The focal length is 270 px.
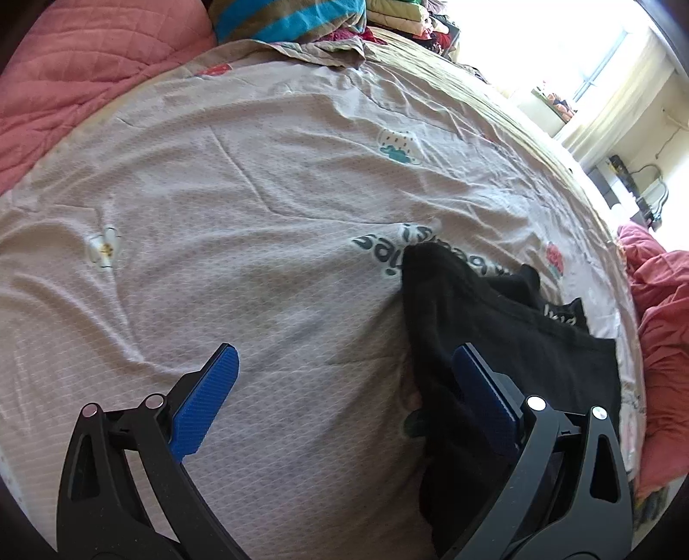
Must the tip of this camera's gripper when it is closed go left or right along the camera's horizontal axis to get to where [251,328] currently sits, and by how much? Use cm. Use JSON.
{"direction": "left", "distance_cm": 5.0}

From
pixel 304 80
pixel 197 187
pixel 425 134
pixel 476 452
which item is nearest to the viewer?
pixel 476 452

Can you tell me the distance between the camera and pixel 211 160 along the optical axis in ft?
0.59

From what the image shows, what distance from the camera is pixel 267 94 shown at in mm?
239

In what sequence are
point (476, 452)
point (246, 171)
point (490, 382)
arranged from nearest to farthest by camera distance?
point (490, 382), point (476, 452), point (246, 171)

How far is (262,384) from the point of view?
0.406 ft

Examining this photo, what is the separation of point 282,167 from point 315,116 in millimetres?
95

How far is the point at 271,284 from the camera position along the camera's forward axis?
0.496 feet

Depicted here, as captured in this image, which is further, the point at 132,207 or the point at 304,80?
the point at 304,80

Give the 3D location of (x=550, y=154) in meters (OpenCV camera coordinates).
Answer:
(0.865, -0.502, 0.771)

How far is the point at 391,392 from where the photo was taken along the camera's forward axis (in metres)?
0.14

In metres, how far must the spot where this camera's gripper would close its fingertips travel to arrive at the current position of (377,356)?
0.03

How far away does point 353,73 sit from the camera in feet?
1.10

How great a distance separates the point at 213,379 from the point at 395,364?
108 millimetres

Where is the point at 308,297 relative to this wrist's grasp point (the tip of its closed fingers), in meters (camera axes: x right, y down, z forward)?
(-0.021, -0.021, 0.025)

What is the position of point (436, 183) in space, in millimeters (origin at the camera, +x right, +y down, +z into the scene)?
(96, -96, 256)

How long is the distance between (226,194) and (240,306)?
0.09 metres

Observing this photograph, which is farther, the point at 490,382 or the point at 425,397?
the point at 425,397

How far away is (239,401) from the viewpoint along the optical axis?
115mm

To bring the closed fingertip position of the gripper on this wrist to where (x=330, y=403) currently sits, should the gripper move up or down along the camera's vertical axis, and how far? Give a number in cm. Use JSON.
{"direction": "down", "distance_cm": 3.4}

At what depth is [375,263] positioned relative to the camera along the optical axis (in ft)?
0.60

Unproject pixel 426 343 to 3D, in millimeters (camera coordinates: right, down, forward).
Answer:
(48, 40, 145)

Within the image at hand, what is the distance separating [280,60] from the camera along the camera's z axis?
1.004 feet

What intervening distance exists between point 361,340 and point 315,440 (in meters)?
0.07

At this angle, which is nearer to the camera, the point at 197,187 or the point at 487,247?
the point at 197,187

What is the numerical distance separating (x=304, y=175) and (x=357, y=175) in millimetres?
49

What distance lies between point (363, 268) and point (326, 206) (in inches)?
2.29
